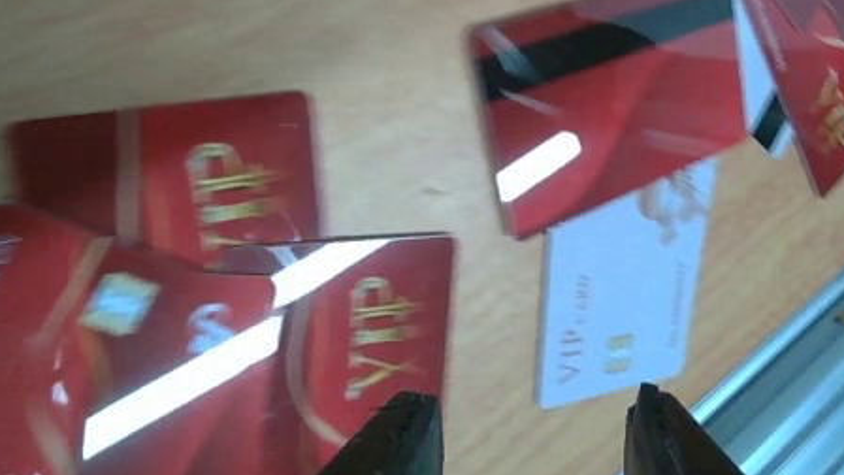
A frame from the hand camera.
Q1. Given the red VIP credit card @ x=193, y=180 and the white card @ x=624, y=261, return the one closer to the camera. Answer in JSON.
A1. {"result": "red VIP credit card"}

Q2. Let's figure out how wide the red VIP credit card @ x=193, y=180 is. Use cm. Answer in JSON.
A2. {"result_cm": 2.9}

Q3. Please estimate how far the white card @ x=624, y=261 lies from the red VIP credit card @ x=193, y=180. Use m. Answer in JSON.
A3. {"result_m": 0.115}

